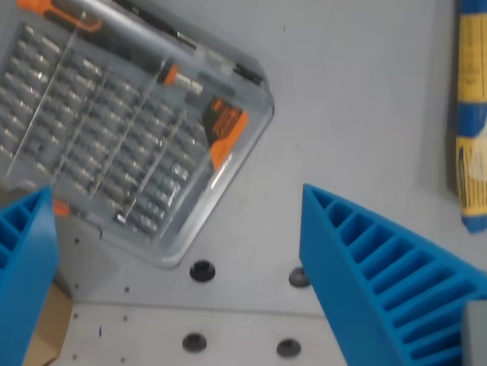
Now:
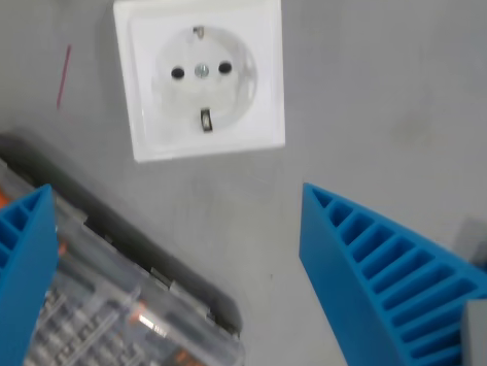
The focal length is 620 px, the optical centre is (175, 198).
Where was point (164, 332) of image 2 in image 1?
[200, 86]
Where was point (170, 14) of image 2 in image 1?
out of view
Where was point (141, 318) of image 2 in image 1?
[177, 80]
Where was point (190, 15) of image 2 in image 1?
out of view
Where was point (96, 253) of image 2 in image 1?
[127, 24]
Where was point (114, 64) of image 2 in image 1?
out of view
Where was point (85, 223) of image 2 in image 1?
out of view
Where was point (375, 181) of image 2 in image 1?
out of view
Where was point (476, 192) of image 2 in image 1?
out of view
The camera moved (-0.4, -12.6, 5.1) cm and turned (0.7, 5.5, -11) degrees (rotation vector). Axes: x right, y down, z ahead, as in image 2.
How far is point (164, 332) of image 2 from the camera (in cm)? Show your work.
Same point in image 1: (200, 86)
Lens distortion: small
With the camera's turn undone = (200, 86) rotated by (-0.7, -5.5, 11) degrees = (161, 95)
Disparity in y = 95 - 332 = -237 px
Pixels from centre = 95 - 198 = -103 px
Depth = (focal length * move down - pixels from centre * move ahead) / disparity = (620 * (-12.6) - (-103) * 5.1) / (-237) = (-7812 - (-525.3)) / (-237) = -7286.7 / (-237) = 30.7 cm
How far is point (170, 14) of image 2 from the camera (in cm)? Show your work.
Same point in image 1: out of view, so can't triangulate
Estimated depth ~ 22.6 cm
